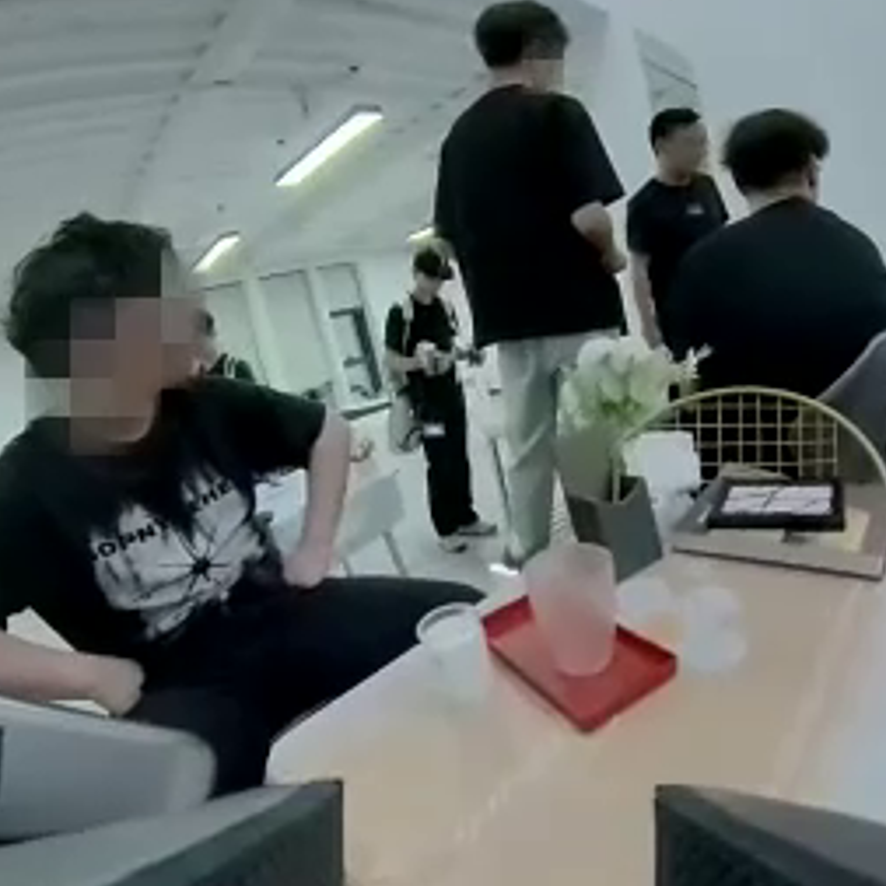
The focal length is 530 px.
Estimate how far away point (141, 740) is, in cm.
10.9
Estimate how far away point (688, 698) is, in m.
0.390
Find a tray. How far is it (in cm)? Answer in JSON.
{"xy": [639, 670], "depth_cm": 43.2}
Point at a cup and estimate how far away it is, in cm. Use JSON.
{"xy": [569, 583], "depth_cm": 43.1}
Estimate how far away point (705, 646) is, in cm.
44.4
